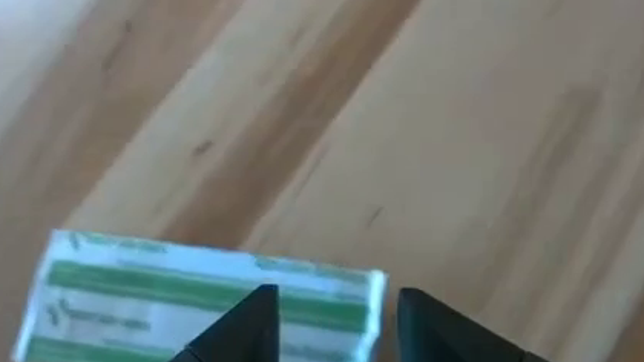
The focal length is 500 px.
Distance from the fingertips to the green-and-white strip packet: 5.8 centimetres.
